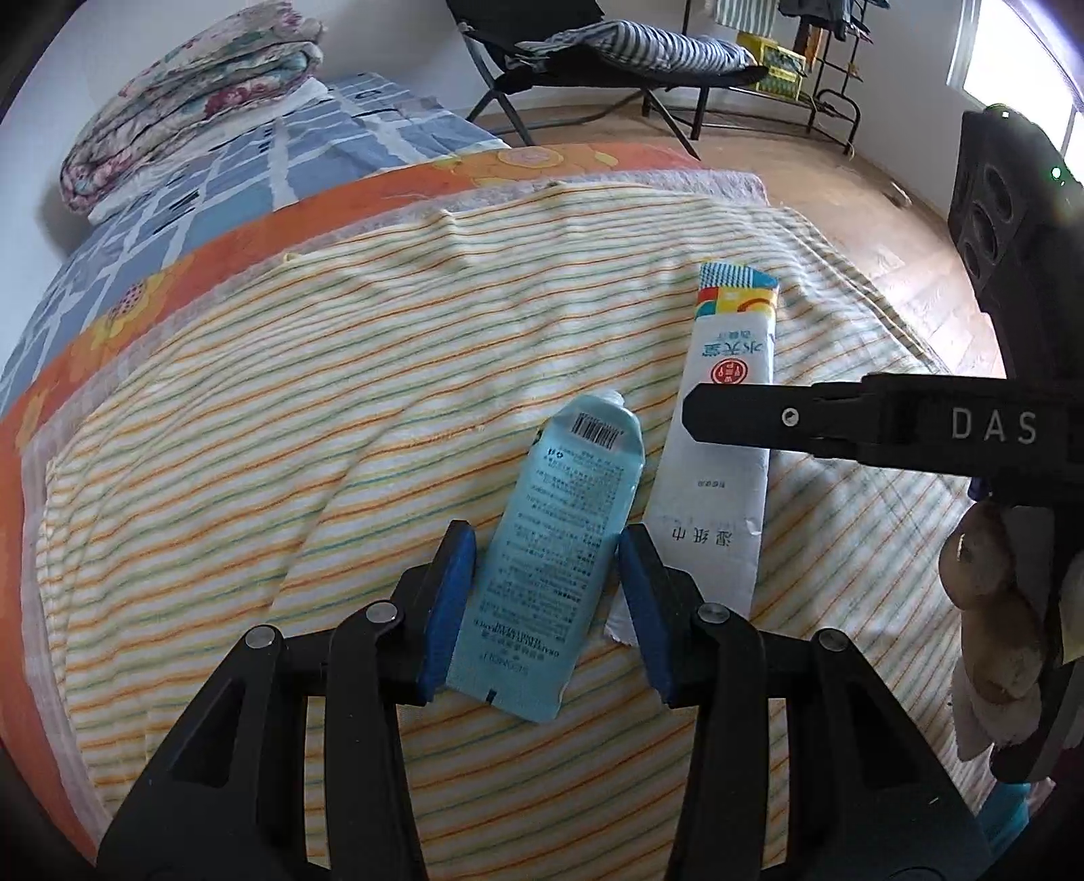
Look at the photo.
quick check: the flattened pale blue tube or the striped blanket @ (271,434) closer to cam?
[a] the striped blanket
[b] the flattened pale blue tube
[b]
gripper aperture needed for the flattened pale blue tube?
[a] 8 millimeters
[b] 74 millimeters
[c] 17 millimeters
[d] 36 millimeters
[d]
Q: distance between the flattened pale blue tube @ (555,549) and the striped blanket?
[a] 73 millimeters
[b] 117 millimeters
[b]
